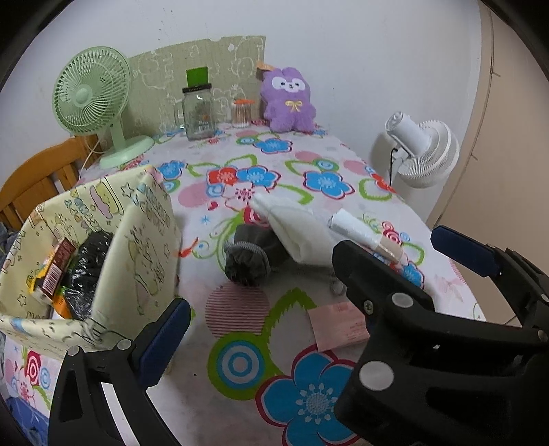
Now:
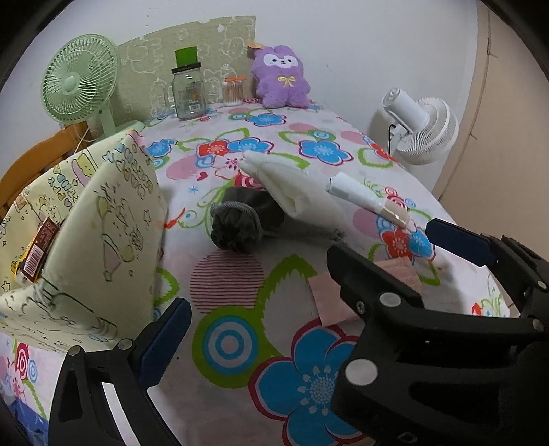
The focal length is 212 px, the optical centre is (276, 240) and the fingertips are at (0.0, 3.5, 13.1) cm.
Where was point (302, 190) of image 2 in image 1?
[306, 237]
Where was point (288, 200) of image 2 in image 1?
[293, 245]
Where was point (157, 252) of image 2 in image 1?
[174, 280]
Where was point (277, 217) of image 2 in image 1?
[282, 255]
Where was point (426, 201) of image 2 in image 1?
[420, 235]
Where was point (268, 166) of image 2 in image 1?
[277, 210]
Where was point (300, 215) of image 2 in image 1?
[304, 260]
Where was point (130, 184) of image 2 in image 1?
[152, 223]
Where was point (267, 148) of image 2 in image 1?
[274, 179]
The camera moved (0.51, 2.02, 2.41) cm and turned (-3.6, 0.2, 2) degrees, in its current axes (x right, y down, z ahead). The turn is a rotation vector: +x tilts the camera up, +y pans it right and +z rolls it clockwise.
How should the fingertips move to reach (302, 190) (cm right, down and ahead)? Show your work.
Match in image 1: (306, 237)
Lens distortion: small
With the camera's turn undone = (306, 237) rotated by (3.6, -0.2, -2) degrees = (305, 223)
Shift in y = 223 - 190 = 33 px
Pixels from centre = 223 - 240 = -17 px
Depth = (focal length × move down - pixels from centre × move ahead) / shift = (212 × 2.02 - (-17) × 2.41) / 33 = (428.24 - (-40.97)) / 33 = 469.21 / 33 = 14.2 cm
Right of the camera = (x - centre x) × depth / focal length = (302 - 276) × 14.2 / 212 = 1.7 cm
Down from the camera = (y - centre y) × depth / focal length = (190 - 240) × 14.2 / 212 = -3.3 cm
From the fingertips = (right, down, depth) - fingertips = (1.7, -3.3, 14.2) - (0.0, 3.5, 13.1) = (1.7, -6.8, 1.1) cm
Between the fingers? no
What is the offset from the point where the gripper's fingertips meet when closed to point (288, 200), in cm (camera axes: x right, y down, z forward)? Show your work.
Match in image 1: (293, 245)
Lens distortion: small
With the camera's turn undone = (293, 245) rotated by (3.6, -0.2, -2) degrees = (292, 231)
Shift in y = 231 - 200 = 31 px
Pixels from centre = 231 - 240 = -9 px
Depth = (focal length × move down - pixels from centre × move ahead) / shift = (212 × 2.02 - (-9) × 2.41) / 31 = (428.24 - (-21.69)) / 31 = 449.93 / 31 = 14.5 cm
Right of the camera = (x - centre x) × depth / focal length = (288 - 276) × 14.5 / 212 = 0.8 cm
Down from the camera = (y - centre y) × depth / focal length = (200 - 240) × 14.5 / 212 = -2.7 cm
From the fingertips = (right, down, depth) - fingertips = (0.8, -2.7, 14.5) - (0.0, 3.5, 13.1) = (0.8, -6.2, 1.4) cm
Between the fingers? no
